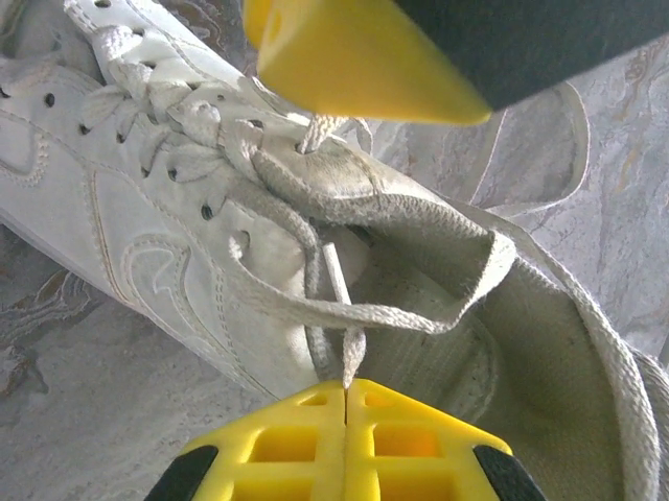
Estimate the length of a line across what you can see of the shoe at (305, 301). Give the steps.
True size ~ 6.9 cm
Endpoints: (253, 386), (388, 168)
Size in the image = sqrt((388 - 253)**2 + (386 - 168)**2) = 256 px
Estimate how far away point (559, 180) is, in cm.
21.6
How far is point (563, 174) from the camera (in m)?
0.22
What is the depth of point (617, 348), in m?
0.10
